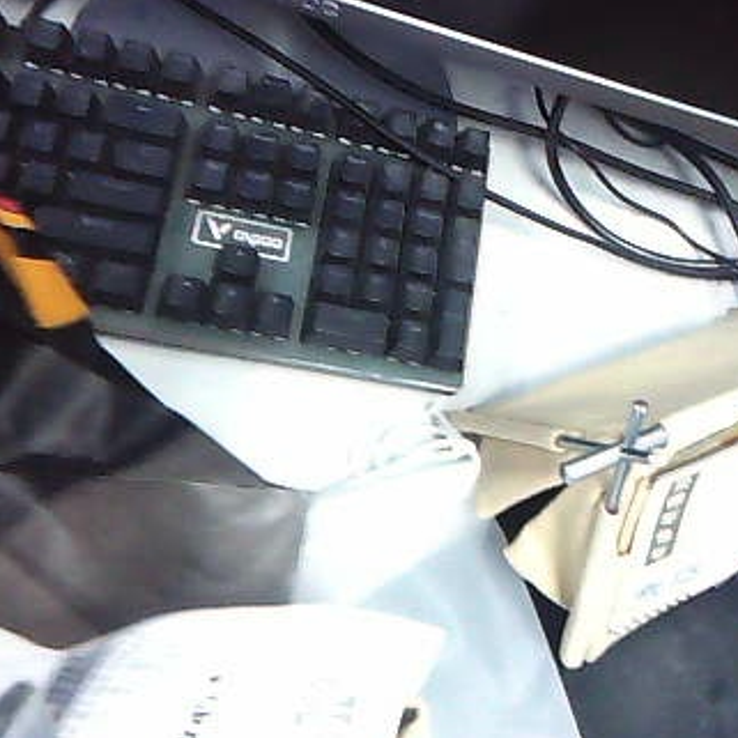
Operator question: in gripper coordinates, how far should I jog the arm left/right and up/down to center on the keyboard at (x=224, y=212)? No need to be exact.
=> 14 centimeters left, 14 centimeters down.
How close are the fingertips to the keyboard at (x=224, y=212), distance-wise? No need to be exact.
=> ~41 centimeters.
